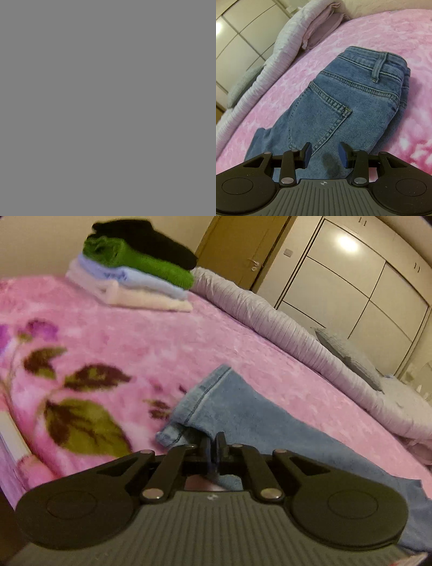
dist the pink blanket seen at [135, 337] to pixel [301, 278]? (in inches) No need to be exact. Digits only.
88
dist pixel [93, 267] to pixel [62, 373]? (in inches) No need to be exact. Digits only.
14
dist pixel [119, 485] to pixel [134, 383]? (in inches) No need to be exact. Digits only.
6
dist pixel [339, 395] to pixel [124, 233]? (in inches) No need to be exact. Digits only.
31
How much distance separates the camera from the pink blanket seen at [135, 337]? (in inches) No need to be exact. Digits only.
11
